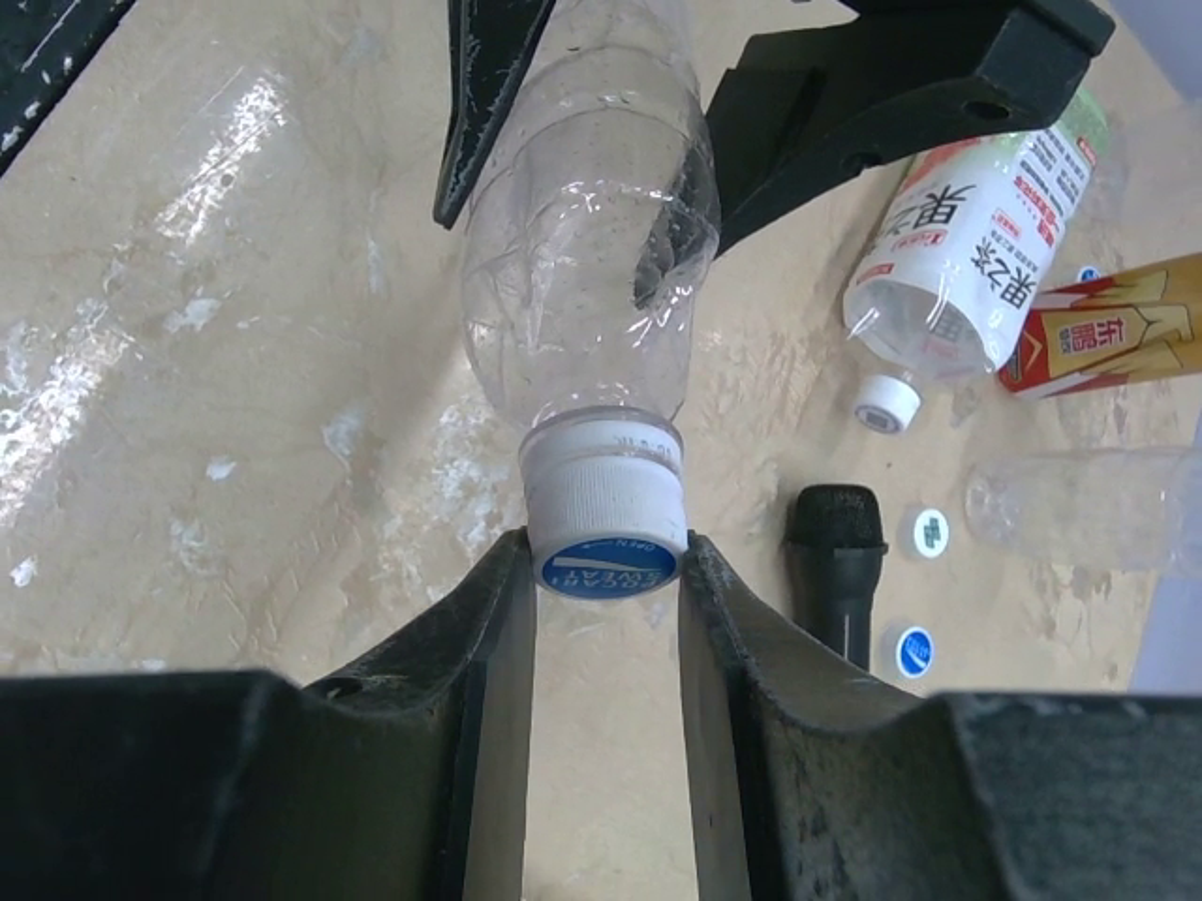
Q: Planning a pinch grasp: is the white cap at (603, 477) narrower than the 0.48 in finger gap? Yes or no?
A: no
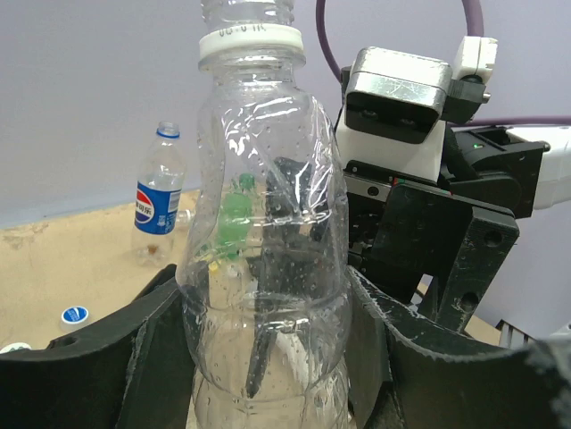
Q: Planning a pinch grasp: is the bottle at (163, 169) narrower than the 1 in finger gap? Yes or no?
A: no
